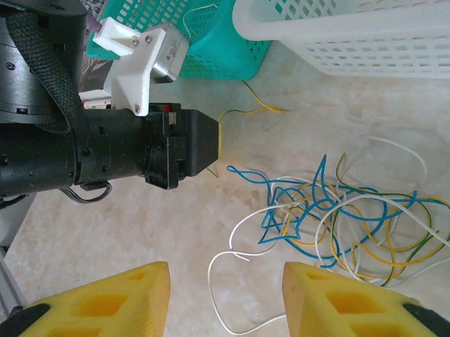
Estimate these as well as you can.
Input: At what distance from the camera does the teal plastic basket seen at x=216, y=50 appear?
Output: 25.0 centimeters
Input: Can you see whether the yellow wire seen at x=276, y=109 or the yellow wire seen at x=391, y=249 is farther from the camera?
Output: the yellow wire seen at x=276, y=109
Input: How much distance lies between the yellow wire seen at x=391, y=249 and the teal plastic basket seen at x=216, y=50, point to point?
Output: 21.3 centimeters
